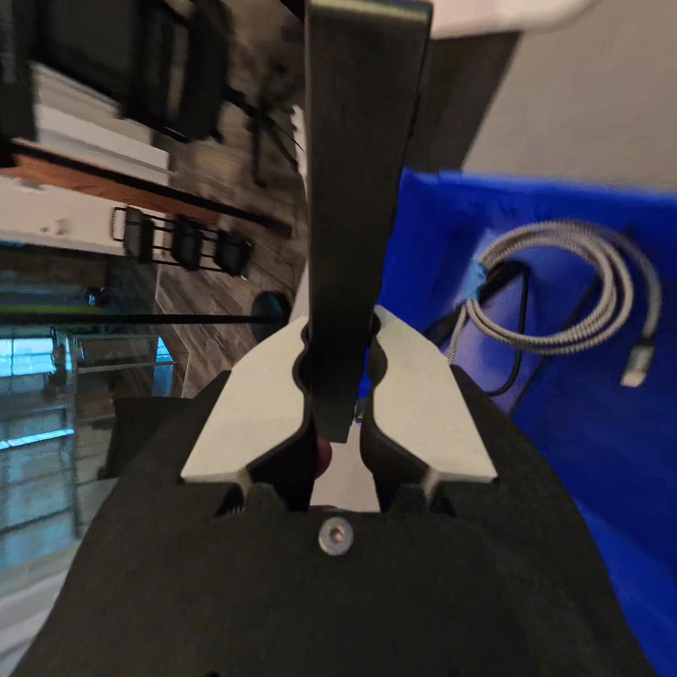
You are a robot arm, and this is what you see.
**does the spot at (152,320) sit further than 3 m away from the lens**
No.

**does the spot at (249,389) sit further than 0.21 m away from the lens**
No.

**does the spot at (264,313) sit further than 1.3 m away from the lens**
Yes.

**does the spot at (71,439) sit further than 2 m away from the lens**
Yes.

**does the spot at (244,301) sit further than 5.4 m away from the lens**
No.

**does the spot at (150,291) sit further than 1.8 m away from the lens**
Yes.

**What's the distance from my viewpoint to the spot at (239,235)?**
The spot at (239,235) sits about 2.16 m away.

**How far is the spot at (150,291) to the spot at (264,313)?**
It comes to 2.85 m.

